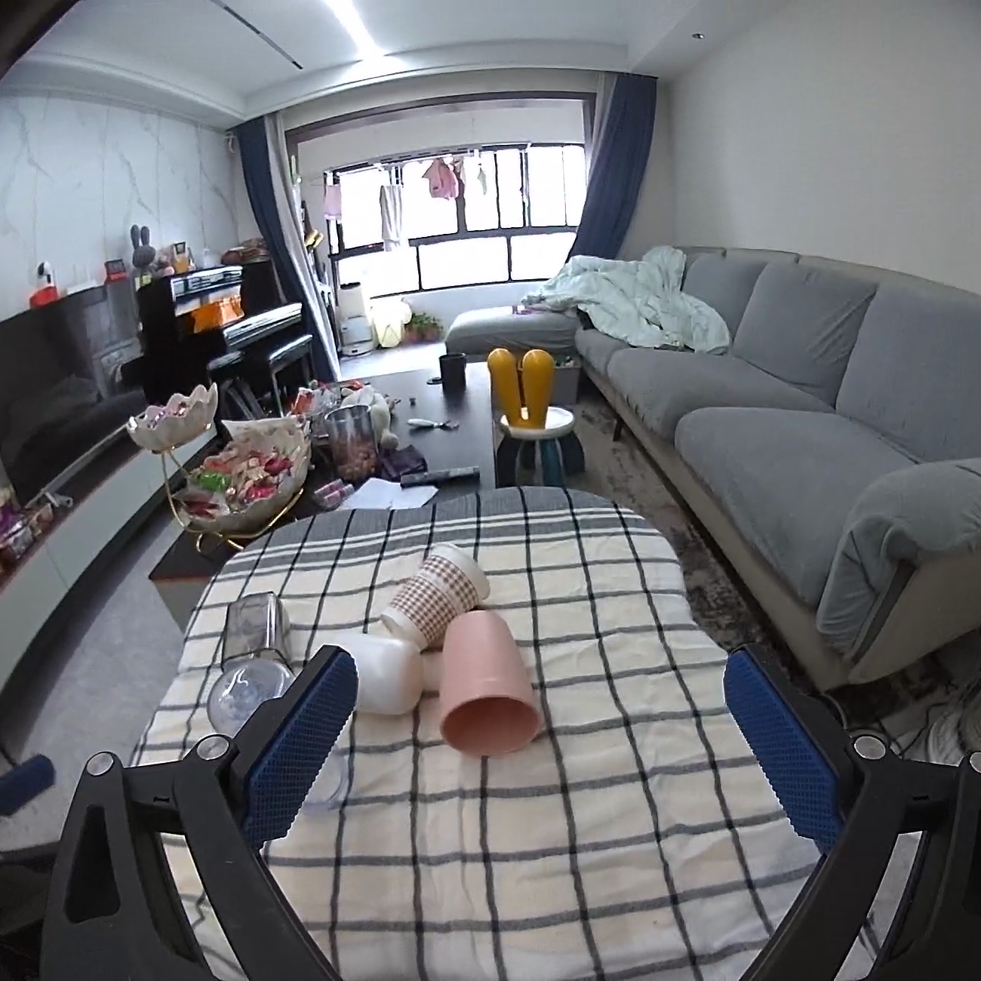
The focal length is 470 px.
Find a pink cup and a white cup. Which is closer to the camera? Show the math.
Pink cup: pixel (484, 691), depth ≈ 29.2 cm
White cup: pixel (386, 671), depth ≈ 32.5 cm
Compare the depths: 29.2 < 32.5
Answer: pink cup
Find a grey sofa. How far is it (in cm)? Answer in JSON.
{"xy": [835, 422], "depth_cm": 110.4}
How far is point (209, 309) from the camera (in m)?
1.769
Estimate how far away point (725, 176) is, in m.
2.022
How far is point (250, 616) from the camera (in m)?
0.373
